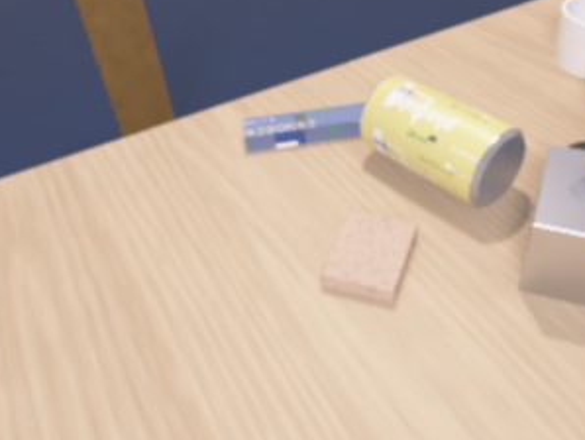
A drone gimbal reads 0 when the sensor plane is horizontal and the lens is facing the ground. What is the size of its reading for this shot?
Around 48°

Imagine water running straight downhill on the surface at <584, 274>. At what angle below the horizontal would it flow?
Around 90°

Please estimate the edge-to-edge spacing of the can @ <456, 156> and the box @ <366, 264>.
Around 0.039 metres

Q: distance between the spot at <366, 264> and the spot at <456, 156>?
Around 0.104 metres

